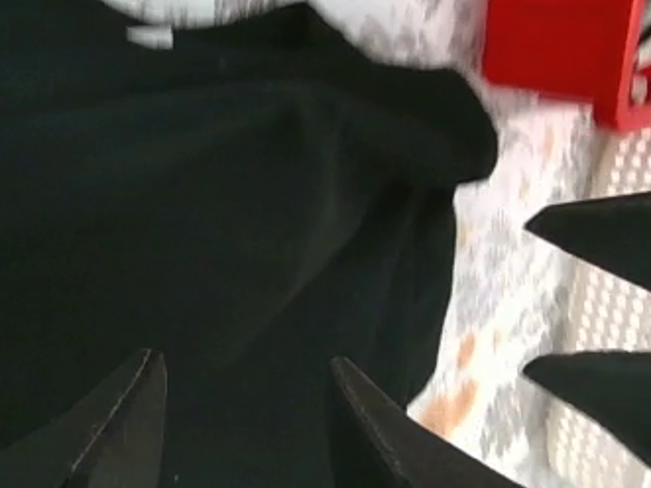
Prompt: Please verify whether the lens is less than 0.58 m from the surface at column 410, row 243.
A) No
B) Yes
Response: B) Yes

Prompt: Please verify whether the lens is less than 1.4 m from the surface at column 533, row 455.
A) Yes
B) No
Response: A) Yes

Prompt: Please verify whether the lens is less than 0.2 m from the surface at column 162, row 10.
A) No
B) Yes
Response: A) No

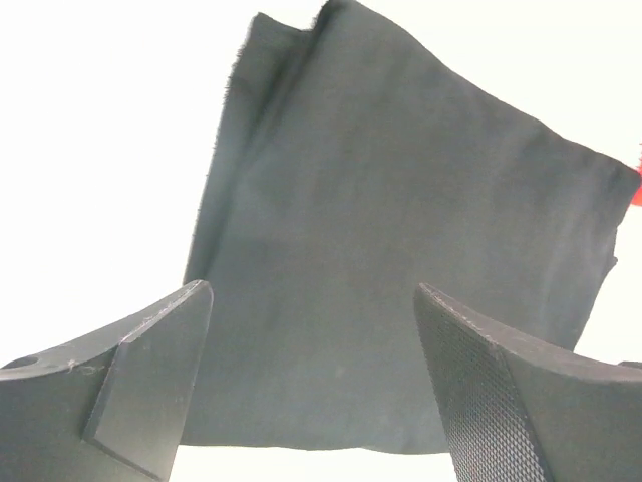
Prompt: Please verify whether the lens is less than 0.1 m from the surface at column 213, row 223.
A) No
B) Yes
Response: A) No

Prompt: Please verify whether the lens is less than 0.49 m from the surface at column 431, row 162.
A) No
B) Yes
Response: B) Yes

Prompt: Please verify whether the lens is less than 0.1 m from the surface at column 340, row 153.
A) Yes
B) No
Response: B) No

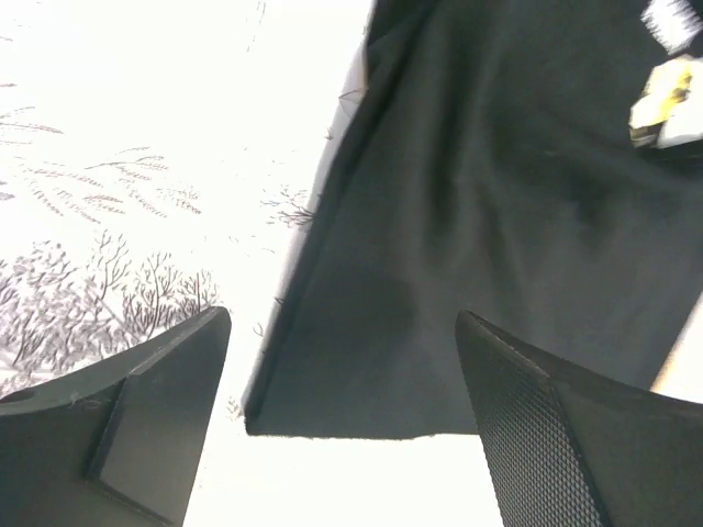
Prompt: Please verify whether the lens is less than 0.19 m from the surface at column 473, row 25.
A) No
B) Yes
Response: B) Yes

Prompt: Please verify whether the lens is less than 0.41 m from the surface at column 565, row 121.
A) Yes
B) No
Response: A) Yes

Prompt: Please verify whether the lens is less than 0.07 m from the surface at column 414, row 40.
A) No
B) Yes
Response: A) No

